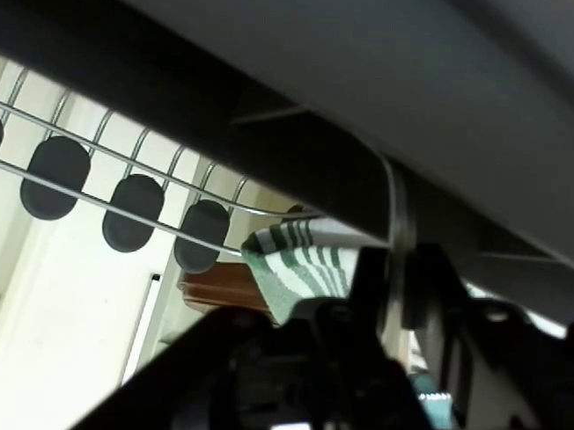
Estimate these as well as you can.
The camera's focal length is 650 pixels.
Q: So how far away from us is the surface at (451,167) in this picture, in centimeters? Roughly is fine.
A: 12
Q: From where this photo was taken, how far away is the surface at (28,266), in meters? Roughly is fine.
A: 1.77
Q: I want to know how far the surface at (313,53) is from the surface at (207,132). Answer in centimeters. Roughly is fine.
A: 5
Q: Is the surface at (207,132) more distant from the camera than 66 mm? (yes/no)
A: yes
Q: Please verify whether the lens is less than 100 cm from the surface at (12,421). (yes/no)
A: no
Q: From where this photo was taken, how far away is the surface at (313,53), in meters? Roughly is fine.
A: 0.10
